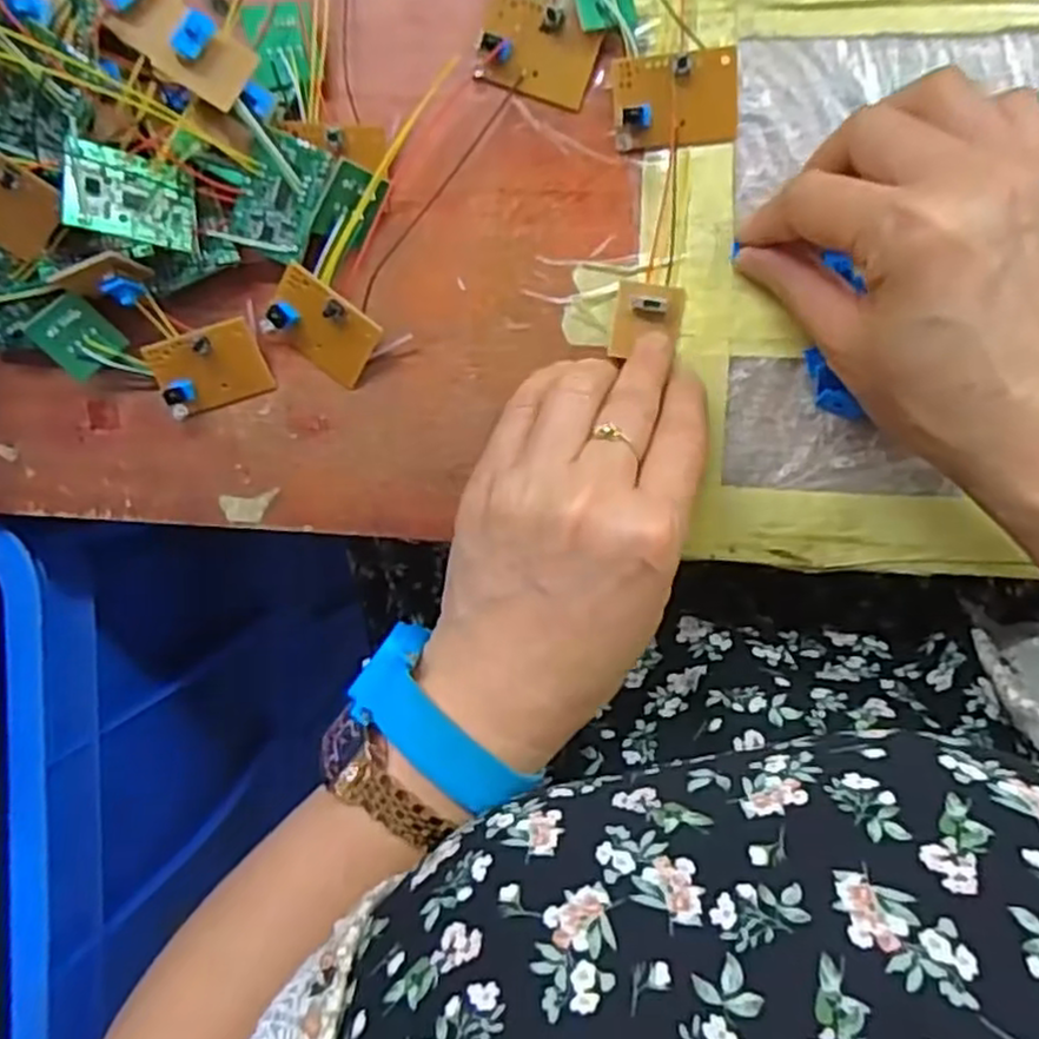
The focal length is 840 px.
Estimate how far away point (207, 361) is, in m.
0.329
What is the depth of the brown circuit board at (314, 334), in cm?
32.4
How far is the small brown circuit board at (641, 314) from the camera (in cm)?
31.3
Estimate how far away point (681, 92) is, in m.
0.299
